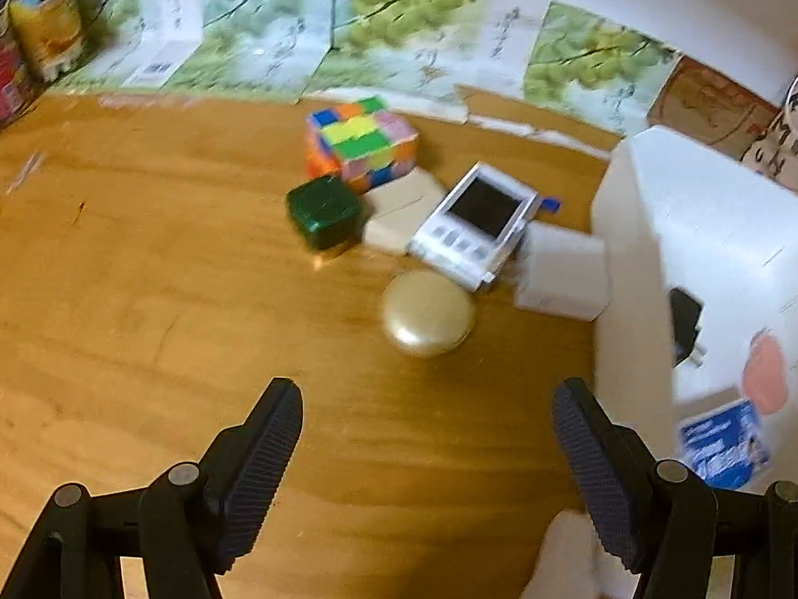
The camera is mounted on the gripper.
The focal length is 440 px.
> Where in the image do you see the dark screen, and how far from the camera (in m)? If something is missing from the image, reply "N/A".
column 475, row 219, 0.277 meters
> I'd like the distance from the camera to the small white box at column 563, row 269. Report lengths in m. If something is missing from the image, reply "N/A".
0.261 meters.
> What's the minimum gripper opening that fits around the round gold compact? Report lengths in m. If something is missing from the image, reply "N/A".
0.053 meters.
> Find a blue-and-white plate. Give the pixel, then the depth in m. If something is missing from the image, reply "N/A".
N/A
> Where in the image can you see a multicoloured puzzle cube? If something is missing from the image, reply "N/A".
column 362, row 138
